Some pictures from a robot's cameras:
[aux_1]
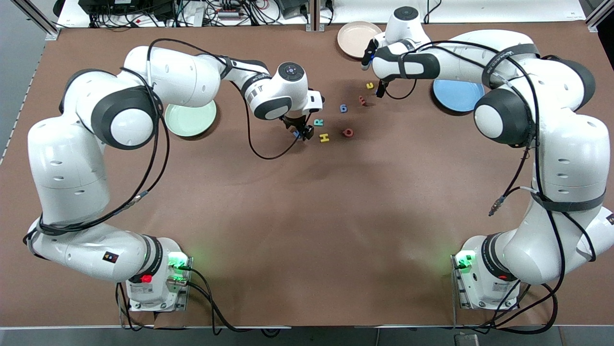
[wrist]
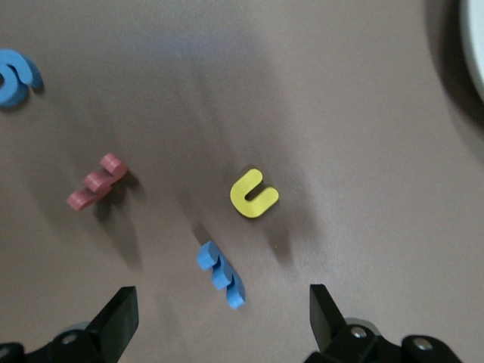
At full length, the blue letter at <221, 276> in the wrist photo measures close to 1.5 inches.
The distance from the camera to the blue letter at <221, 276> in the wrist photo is 6.2 inches.
